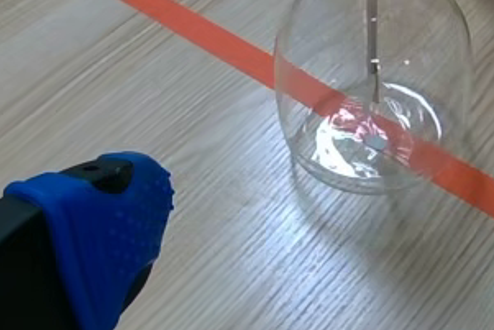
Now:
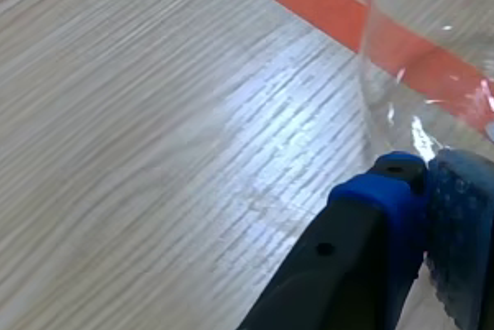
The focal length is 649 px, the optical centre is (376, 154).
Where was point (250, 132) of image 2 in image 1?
[223, 148]
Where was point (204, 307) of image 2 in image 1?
[195, 246]
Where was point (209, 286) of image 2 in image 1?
[198, 235]
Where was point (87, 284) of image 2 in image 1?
hidden
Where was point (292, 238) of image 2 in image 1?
[246, 207]
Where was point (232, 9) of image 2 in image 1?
[211, 76]
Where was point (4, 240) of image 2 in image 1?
hidden
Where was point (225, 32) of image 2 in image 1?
[207, 90]
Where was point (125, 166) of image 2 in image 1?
hidden
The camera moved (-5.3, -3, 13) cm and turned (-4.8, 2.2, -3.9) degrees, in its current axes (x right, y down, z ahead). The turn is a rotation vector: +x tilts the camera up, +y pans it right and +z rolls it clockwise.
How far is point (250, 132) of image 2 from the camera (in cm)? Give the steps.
In image 1: (223, 148)
Lens distortion: small
With the camera's turn undone = (223, 148) rotated by (4.8, -2.2, 3.9) degrees = (198, 82)
Disparity in x = 198 − 250 = -52 px
Pixels from centre = 198 − 376 = -178 px
Depth = (focal length × move right − pixels from centre × move ahead) / disparity = (649 × (-5.3) − (-178) × 13) / (-52) = (-3439.7 − (-2314)) / (-52) = -1125.7 / (-52) = 21.6 cm
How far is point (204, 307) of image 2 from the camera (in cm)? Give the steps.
In image 1: (195, 246)
Lens distortion: small
With the camera's turn undone = (195, 246) rotated by (4.8, -2.2, 3.9) degrees = (165, 178)
Disparity in y = 178 − 307 = -129 px
Pixels from centre = 178 − 154 = 24 px
Depth = (focal length × move down − pixels from centre × move ahead) / disparity = (649 × (-3) − 24 × 13) / (-129) = (-1947 − 312) / (-129) = -2259 / (-129) = 17.5 cm
